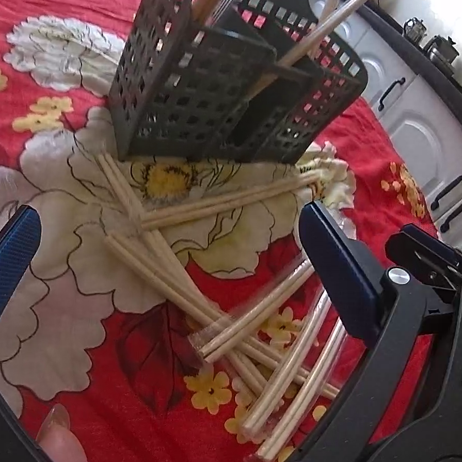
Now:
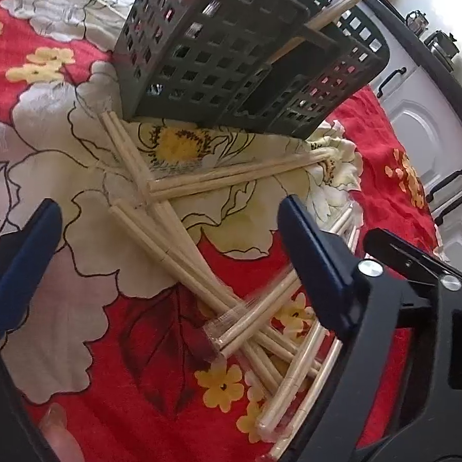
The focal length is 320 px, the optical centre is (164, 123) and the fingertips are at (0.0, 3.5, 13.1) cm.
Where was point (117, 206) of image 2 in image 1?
[112, 236]
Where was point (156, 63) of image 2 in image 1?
[142, 109]
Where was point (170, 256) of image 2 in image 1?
[159, 277]
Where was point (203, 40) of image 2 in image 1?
[180, 87]
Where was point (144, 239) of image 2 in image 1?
[135, 263]
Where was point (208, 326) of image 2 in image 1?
[192, 336]
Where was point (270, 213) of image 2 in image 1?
[256, 236]
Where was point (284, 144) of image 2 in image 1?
[271, 170]
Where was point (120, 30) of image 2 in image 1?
[113, 76]
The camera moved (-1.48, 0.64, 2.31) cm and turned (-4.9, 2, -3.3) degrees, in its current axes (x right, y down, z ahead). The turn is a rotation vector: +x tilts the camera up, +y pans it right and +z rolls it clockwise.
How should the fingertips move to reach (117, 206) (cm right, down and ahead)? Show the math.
In image 1: (112, 236)
Lens distortion: too large to triangulate
Depth by eye ~ 13.9 cm
Right of the camera = (x - centre x) * depth / focal length = (117 - 164) * 13.9 / 320 = -2.0 cm
Down from the camera = (y - centre y) * depth / focal length = (206 - 123) * 13.9 / 320 = 3.6 cm
Offset = (right, down, depth) - fingertips = (-2.0, 3.6, 13.9) - (0.0, 3.5, 13.1) = (-2.0, 0.1, 0.8) cm
Would closing now pinch that exact spot? maybe
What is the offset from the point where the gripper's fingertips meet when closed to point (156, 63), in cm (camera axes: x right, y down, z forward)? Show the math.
In image 1: (142, 109)
Lens distortion: small
Corrected for the turn = (142, 109) rotated by (4.9, -2, 3.3) degrees = (132, 80)
Disparity in x = 132 - 156 = -24 px
Pixels from centre = 132 - 164 = -32 px
Depth = (focal length * move right - pixels from centre * move ahead) / disparity = (320 * (-1.48) - (-32) * 2.31) / (-24) = (-473.6 - (-73.92)) / (-24) = -399.68 / (-24) = 16.7 cm
Right of the camera = (x - centre x) * depth / focal length = (156 - 164) * 16.7 / 320 = -0.4 cm
Down from the camera = (y - centre y) * depth / focal length = (63 - 123) * 16.7 / 320 = -3.1 cm
Offset = (right, down, depth) - fingertips = (-0.4, -3.1, 16.7) - (0.0, 3.5, 13.1) = (-0.4, -6.6, 3.6) cm
Would closing now pinch that exact spot? no
